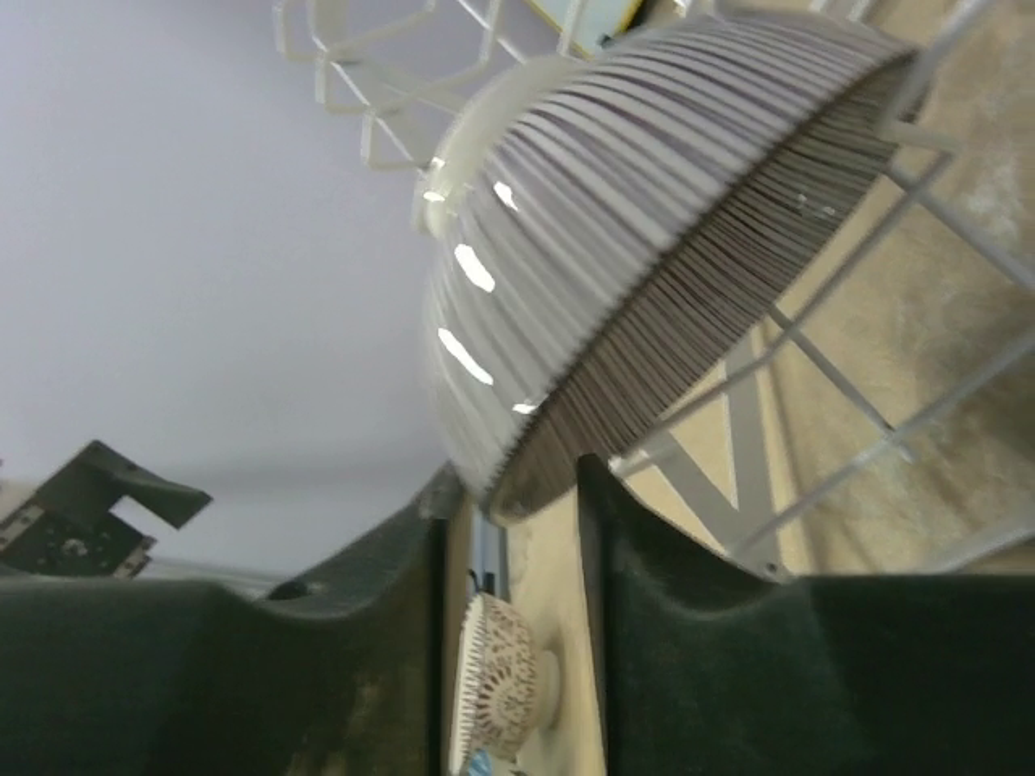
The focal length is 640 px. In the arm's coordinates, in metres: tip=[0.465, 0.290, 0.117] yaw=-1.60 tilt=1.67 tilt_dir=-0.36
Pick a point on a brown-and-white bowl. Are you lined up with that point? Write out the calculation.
Brown-and-white bowl: at (659, 185)
Going straight down, the gripper lands at: (900, 552)
Gap right in the picture ~ 0.074 m (measured in the arm's xy plane; from this camera angle, the point appears left of the landing spot)
Gap up in the picture ~ -0.033 m (measured in the arm's xy plane; from this camera angle, the point appears above the landing spot)
Picture right, in the arm's axes = (cos(yaw), sin(yaw)) = (cos(-1.60), sin(-1.60)) = (-0.029, -1.000)
Picture up, in the arm's axes = (-sin(yaw), cos(yaw)) = (1.000, -0.029)
Move = gap right * picture right + gap up * picture up = 0.074 * (-0.029, -1.000) + (-0.033) * (1.000, -0.029) = (-0.035, -0.073) m
Goal = tip + move = (0.465, 0.290) + (-0.035, -0.073) = (0.430, 0.217) m
Length of the move = sqrt((-0.035)**2 + (-0.073)**2) = 0.081 m
Lined up (within 0.02 m)? 0.081 >= 0.02, so no
